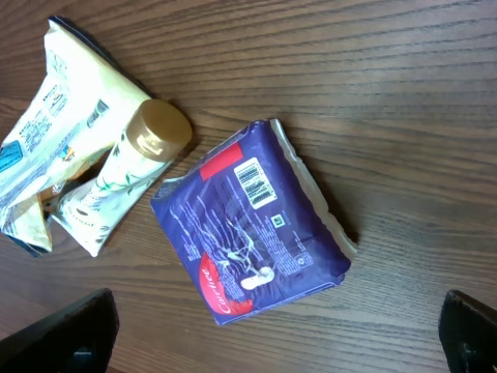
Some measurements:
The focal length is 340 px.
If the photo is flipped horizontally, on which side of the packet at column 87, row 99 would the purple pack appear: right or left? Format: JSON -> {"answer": "left"}
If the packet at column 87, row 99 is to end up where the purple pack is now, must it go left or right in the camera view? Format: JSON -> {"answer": "right"}
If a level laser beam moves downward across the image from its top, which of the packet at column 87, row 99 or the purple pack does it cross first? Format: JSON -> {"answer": "the packet"}
